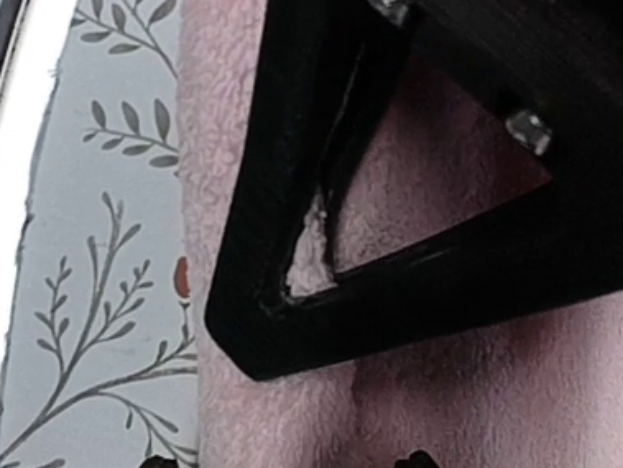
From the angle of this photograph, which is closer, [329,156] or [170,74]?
[329,156]

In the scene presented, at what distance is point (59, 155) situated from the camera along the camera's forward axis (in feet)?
0.36

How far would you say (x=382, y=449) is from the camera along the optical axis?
0.382 ft

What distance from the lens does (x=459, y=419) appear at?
0.12 m

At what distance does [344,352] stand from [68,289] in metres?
0.06

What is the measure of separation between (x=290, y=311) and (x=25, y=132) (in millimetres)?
72

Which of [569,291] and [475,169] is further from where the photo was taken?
[475,169]

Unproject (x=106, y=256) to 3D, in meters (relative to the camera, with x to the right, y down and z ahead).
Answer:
(-0.043, 0.005, 0.113)

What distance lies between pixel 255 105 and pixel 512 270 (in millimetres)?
39

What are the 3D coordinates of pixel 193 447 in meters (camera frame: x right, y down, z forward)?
(-0.026, 0.048, 0.116)

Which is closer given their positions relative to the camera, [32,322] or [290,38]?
[290,38]

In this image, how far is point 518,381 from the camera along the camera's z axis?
122 millimetres

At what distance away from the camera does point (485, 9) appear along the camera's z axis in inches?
1.98

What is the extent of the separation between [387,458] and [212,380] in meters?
0.04

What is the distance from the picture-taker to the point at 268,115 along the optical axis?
73mm

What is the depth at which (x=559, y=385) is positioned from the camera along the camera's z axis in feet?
0.41

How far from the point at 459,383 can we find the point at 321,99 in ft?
0.25

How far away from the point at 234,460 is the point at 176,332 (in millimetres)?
30

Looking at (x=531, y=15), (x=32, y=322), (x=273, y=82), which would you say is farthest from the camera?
(x=32, y=322)

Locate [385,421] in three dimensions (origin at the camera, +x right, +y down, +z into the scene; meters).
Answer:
(0.016, 0.041, 0.117)

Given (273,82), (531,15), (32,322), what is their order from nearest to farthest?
(531,15), (273,82), (32,322)

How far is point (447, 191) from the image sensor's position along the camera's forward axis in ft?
0.36

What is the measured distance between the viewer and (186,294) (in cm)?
11.6
